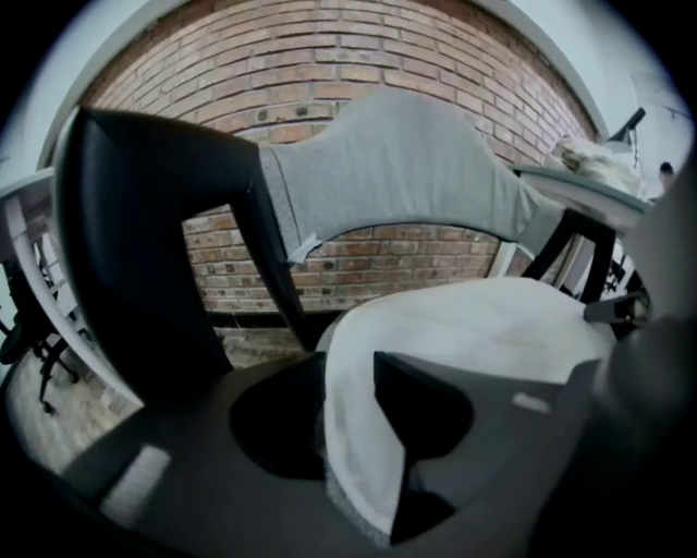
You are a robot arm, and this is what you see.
Could you estimate how far the spot at (310,136) is from the camera?
(A) 14.3 inches
(B) 27.9 inches
(C) 7.3 inches
(D) 3.7 inches
Answer: A
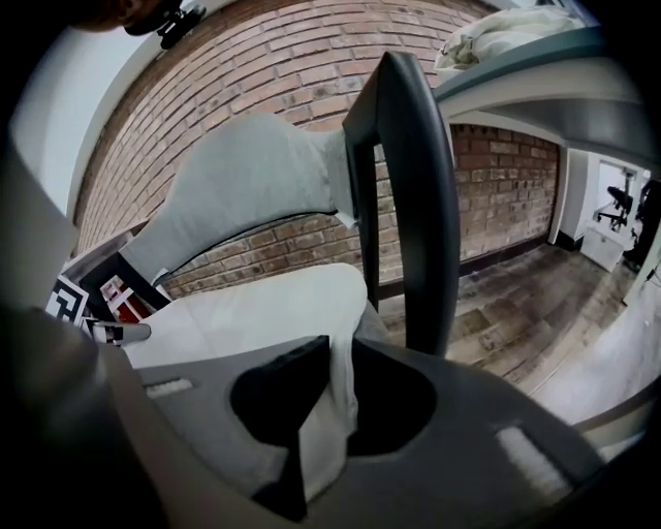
Could you estimate how far the spot at (253,126) is from the camera?
(A) 5.8 inches
(B) 16.3 inches
(C) 27.4 inches
(D) 9.7 inches
Answer: D
